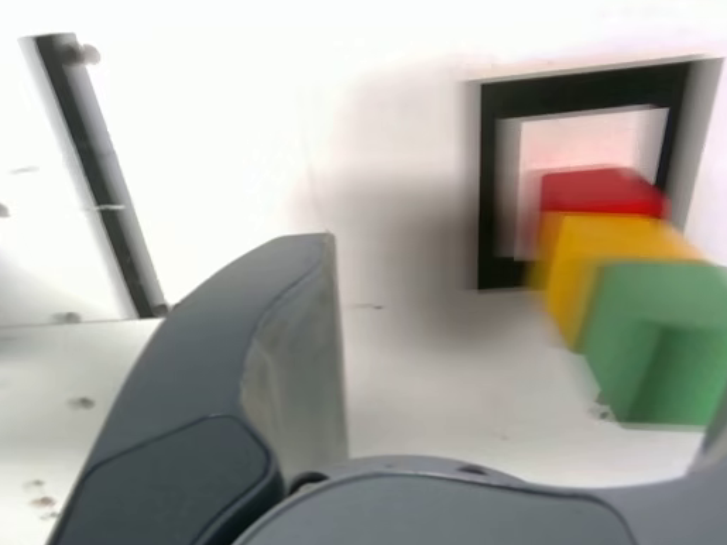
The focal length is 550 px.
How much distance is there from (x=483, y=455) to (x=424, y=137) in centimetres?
21.0

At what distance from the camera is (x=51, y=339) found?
1.028 feet

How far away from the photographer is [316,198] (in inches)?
10.55

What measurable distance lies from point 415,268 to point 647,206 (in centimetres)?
10.8

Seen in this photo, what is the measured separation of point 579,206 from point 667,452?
209 millimetres

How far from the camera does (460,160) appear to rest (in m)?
0.26

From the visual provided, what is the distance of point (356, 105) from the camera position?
0.808 feet

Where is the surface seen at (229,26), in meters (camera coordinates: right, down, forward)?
(-0.056, -0.103, 0.230)

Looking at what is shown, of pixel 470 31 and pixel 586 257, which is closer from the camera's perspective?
pixel 586 257

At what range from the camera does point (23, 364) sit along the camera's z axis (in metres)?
0.32

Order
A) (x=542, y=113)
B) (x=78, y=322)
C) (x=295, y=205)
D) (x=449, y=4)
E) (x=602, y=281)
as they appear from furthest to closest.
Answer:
(x=78, y=322)
(x=295, y=205)
(x=542, y=113)
(x=449, y=4)
(x=602, y=281)

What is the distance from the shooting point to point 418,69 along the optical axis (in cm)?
23.9

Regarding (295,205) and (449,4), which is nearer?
(449,4)

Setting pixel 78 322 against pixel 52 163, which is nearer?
pixel 52 163

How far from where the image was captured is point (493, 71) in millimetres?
239

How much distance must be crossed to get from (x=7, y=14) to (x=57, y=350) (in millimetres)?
184

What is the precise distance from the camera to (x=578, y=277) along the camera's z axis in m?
0.21

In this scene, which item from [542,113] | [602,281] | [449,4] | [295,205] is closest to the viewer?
[602,281]

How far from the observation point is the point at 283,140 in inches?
9.99

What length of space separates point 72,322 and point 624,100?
30.4 centimetres

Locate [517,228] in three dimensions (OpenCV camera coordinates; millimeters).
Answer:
(75, -22, 275)

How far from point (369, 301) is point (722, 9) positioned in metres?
0.20

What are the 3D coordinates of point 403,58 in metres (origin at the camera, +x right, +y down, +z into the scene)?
(0.016, -0.090, 0.237)
